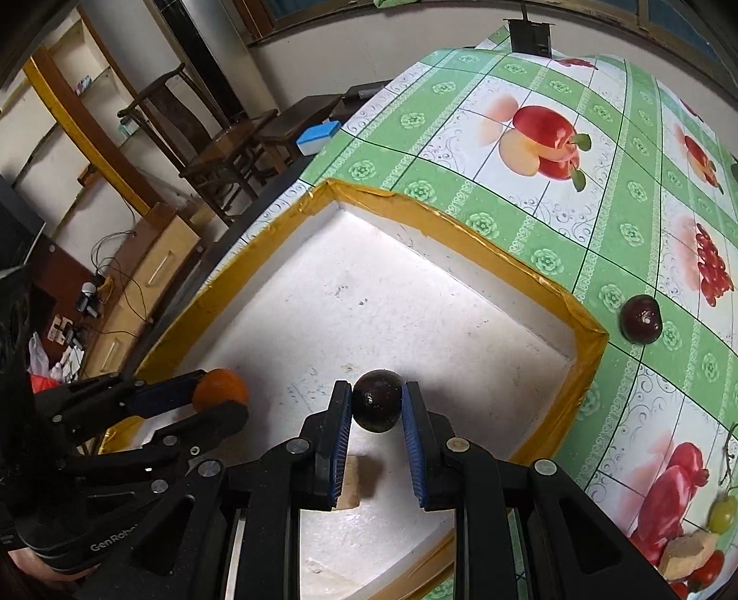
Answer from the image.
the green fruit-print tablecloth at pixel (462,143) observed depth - 0.196 metres
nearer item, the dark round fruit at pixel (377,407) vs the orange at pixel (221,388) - the dark round fruit
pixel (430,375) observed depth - 0.145 metres
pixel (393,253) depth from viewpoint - 0.181 metres
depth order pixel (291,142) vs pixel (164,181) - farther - pixel (164,181)
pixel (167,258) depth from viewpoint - 1.306 metres
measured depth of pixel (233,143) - 1.121 metres
